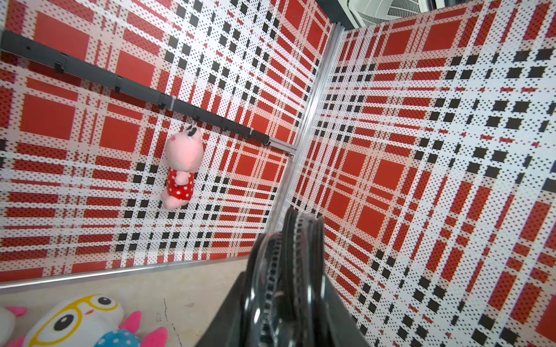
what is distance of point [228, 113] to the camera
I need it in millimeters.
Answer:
615
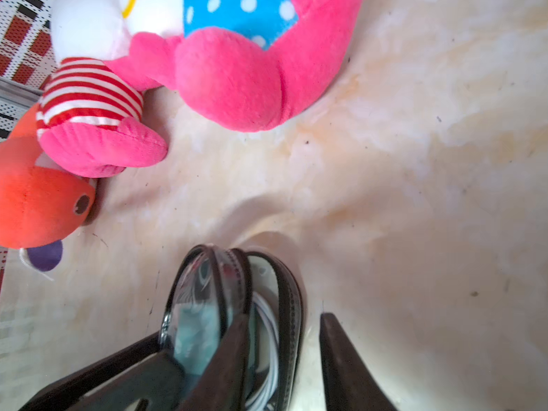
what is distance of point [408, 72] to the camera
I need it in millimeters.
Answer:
125
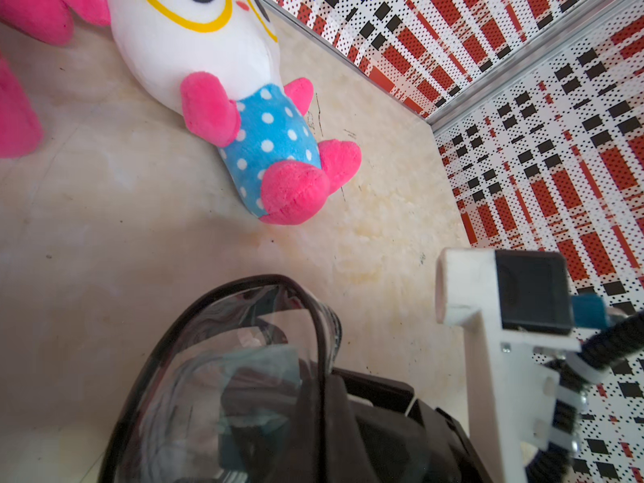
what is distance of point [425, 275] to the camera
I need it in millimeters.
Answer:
387
